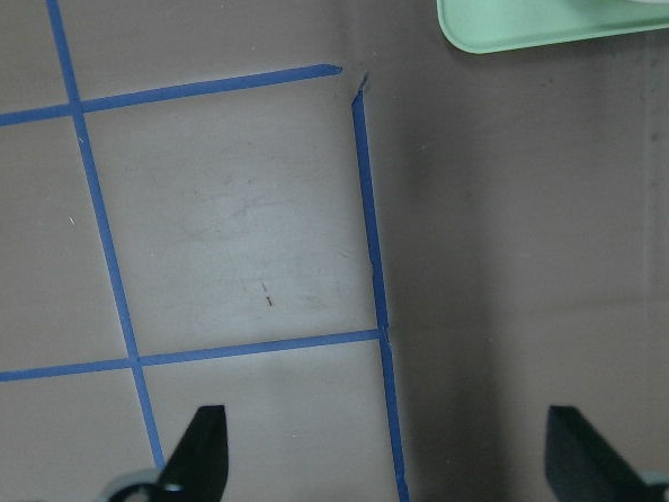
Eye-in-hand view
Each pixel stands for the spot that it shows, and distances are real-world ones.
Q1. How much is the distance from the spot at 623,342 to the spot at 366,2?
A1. 38.2 cm.

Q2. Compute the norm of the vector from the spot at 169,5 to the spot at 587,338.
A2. 47.1 cm.

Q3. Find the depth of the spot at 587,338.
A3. 48.9 cm.

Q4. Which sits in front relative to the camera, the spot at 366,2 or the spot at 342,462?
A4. The spot at 366,2.

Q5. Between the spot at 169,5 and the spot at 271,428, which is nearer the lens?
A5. The spot at 169,5.

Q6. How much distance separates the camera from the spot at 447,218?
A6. 46.7 cm.

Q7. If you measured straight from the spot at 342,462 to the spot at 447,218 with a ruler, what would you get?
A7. 26.6 cm.

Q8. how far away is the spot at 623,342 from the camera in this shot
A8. 48.8 cm.

